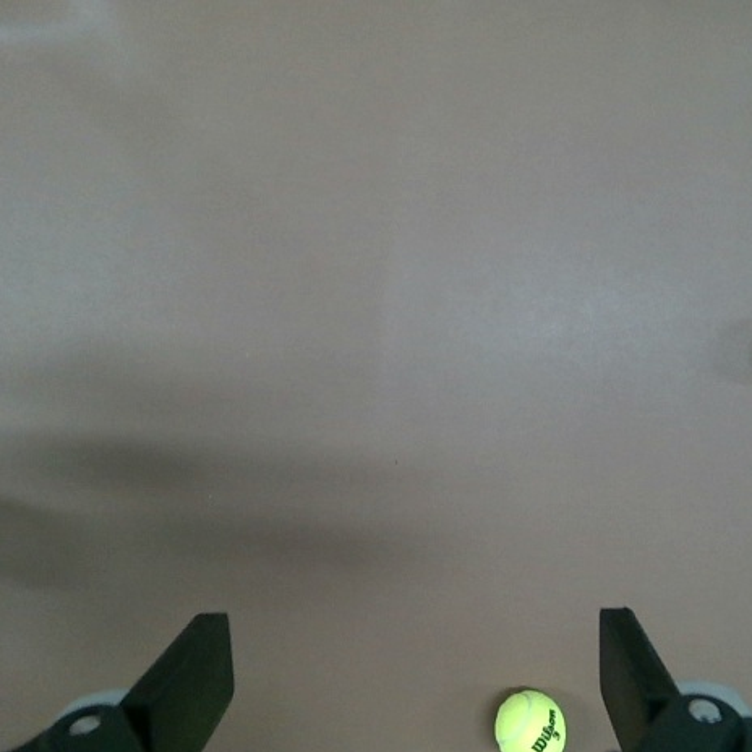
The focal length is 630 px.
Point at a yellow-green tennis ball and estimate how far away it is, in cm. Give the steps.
Position in the image: (530, 722)
Endpoints: (495, 730), (564, 730)
Apparent size = 564 - 495 = 69 px
Real size ≈ 6.5 cm
Distance from the camera = focal length * real size / apparent size = 630 * 6.5 / 69 = 59.3 cm
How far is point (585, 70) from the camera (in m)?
0.607
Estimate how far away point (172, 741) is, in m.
0.120
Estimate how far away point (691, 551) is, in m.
0.625
